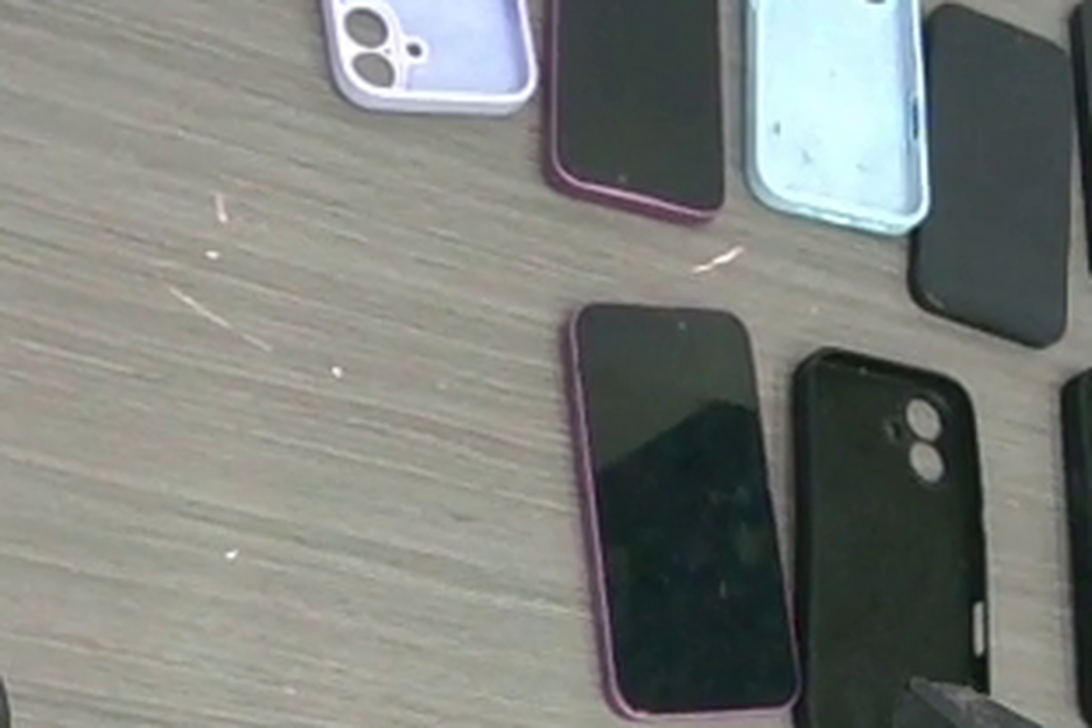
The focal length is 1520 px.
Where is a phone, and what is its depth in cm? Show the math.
Location: (673, 467)
Edge pixels: (659, 309), (704, 712)
Size in the image = √((704 − 659)² + (712 − 309)²) = 406 px
True size ≈ 14.5 cm
Distance = focal length × true size ÷ size in the image = 1520 × 14.5 ÷ 406 = 54.3 cm
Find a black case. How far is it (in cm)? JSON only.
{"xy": [890, 537], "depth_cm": 55.2}
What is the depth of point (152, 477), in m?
0.468
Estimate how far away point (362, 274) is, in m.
0.513
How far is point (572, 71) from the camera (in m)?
0.563
